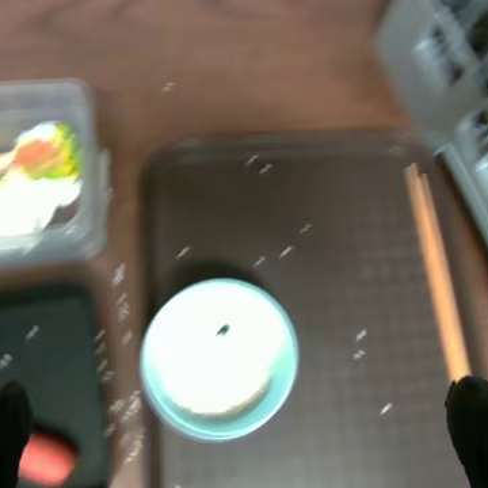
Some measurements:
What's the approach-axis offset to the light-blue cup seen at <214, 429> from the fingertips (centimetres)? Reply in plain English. The remaining forward travel before the fingers are even with the light-blue cup seen at <214, 429> is 17.5 centimetres.
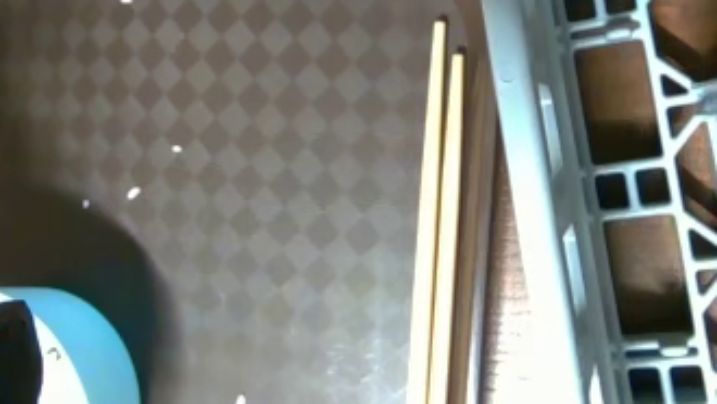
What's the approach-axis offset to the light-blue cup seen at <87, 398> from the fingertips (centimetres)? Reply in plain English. The remaining forward travel before the fingers are even with the light-blue cup seen at <87, 398> is 13.7 centimetres.
